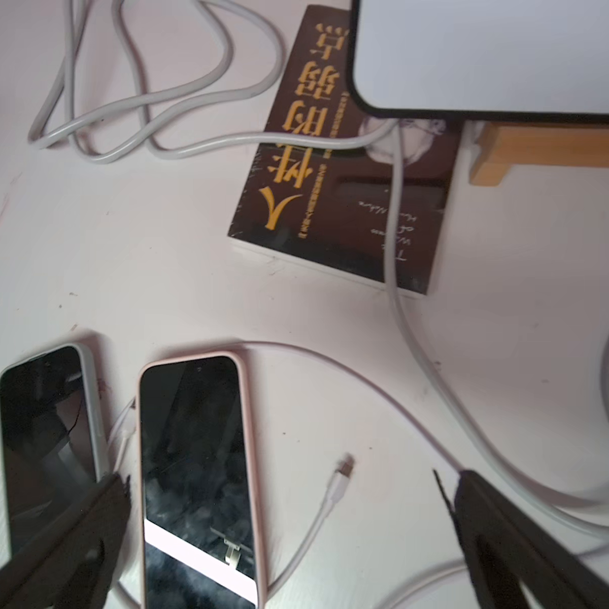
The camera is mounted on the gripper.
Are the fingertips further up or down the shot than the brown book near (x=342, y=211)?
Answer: Down.
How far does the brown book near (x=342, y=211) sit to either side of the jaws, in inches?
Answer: Right: 1.6 in.
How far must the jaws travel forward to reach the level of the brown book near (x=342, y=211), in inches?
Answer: Approx. 7.2 in.
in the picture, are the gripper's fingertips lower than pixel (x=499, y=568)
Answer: No.
